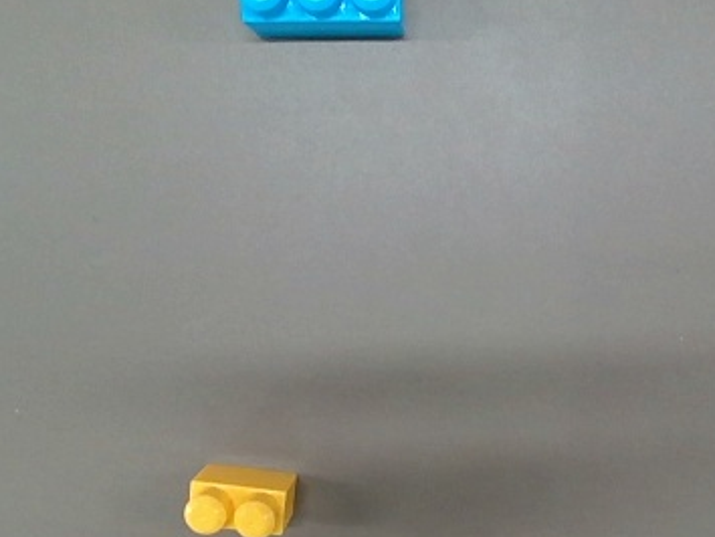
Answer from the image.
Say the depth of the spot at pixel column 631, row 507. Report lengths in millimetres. 517 millimeters.
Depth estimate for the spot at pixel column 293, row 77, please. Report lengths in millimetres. 520 millimeters.
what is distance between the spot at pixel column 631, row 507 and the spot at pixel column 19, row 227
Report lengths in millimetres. 455 millimeters.
